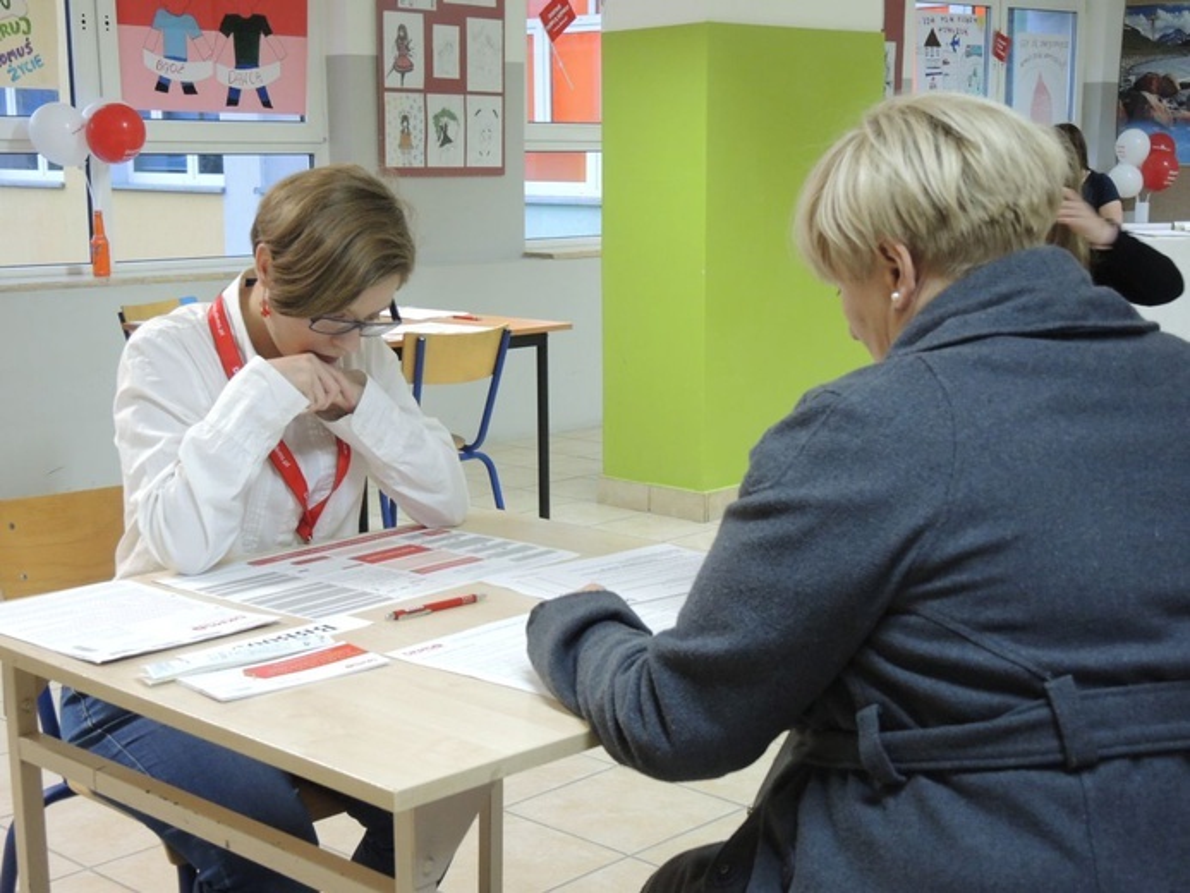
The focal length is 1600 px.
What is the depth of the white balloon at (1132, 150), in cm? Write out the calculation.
Opposite edges: (1132, 128), (1132, 166)
True size ≈ 23.0 cm
Size in the image = 166 - 128 = 38 px
Depth = focal length · true size / size in the image = 1600 · 23.0 / 38 = 968.4 cm
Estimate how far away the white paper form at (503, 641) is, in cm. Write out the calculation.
Opposite edges: (392, 653), (702, 552)
True size ≈ 38.3 cm
Size in the image = √((702 - 392)² + (653 - 552)²) = 326 px
Depth = focal length · true size / size in the image = 1600 · 38.3 / 326 = 188.0 cm
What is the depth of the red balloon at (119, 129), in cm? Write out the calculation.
Opposite edges: (84, 133), (146, 133)
True size ≈ 21.3 cm
Size in the image = 146 - 84 = 62 px
Depth = focal length · true size / size in the image = 1600 · 21.3 / 62 = 549.7 cm
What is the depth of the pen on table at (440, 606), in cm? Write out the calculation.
Opposite edges: (388, 616), (480, 597)
True size ≈ 10.8 cm
Size in the image = √((480 - 388)² + (616 - 597)²) = 94 px
Depth = focal length · true size / size in the image = 1600 · 10.8 / 94 = 183.8 cm
